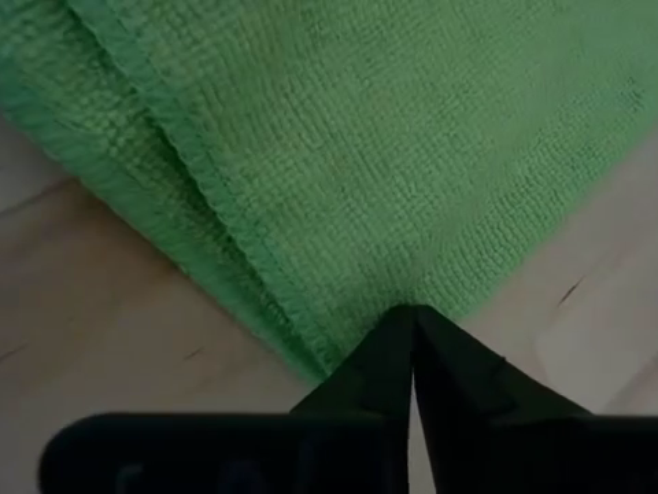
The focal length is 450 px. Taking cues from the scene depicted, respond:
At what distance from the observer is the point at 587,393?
11.7cm

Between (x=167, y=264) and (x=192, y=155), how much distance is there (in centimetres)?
2.0

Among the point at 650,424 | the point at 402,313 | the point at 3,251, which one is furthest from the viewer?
the point at 402,313

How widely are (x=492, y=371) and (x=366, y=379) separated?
20 millimetres

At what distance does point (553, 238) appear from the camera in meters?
0.11

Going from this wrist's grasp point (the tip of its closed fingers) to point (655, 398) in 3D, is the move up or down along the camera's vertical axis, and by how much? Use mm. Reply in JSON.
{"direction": "down", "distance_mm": 27}

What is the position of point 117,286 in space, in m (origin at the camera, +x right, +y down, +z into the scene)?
(-0.035, 0.007, 0.078)

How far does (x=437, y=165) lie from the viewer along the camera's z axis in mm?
98

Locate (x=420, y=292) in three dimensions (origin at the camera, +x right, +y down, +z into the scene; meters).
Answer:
(0.022, 0.011, 0.103)

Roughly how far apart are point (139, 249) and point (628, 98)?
12.1 cm

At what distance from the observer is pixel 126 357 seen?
8.0 cm

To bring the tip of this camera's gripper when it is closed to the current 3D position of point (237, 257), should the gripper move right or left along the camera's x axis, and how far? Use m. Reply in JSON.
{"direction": "left", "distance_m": 0.038}

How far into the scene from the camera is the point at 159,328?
81 millimetres

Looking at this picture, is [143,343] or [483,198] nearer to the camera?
[143,343]

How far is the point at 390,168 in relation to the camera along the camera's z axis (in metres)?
0.10

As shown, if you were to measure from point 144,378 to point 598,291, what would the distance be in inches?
4.37

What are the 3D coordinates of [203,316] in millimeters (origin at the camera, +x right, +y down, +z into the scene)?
(-23, 13, 84)

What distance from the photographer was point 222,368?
0.09 metres

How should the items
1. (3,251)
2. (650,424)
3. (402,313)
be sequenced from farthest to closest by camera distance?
1. (402,313)
2. (3,251)
3. (650,424)

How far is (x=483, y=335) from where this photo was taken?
107mm

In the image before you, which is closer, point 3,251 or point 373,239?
point 3,251

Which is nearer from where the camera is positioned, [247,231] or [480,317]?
[247,231]

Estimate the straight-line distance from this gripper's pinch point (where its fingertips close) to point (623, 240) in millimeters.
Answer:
64

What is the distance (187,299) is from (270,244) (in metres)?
0.02

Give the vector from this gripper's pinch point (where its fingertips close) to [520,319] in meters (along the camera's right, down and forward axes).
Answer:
(0.028, -0.002, 0.001)

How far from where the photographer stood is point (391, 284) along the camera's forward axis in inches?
3.97

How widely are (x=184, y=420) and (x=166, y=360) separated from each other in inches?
1.95
